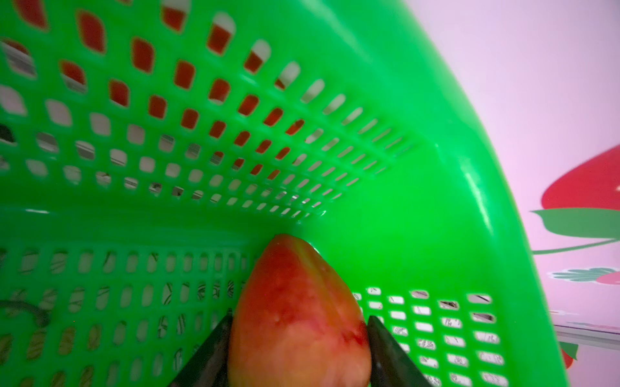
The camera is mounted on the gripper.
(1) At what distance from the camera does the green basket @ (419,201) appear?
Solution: Roughly 8.8 cm from the viewpoint.
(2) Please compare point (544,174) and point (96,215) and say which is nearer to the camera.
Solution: Looks like point (96,215).
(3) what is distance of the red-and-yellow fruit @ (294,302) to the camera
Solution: About 7.8 cm from the camera.
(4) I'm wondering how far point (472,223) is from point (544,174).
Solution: Approximately 5.5 cm.
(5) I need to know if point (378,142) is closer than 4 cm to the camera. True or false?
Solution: false
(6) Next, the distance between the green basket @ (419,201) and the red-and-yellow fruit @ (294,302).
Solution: I'd say 6.2 cm.
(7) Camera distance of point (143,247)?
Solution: About 8.5 cm from the camera.
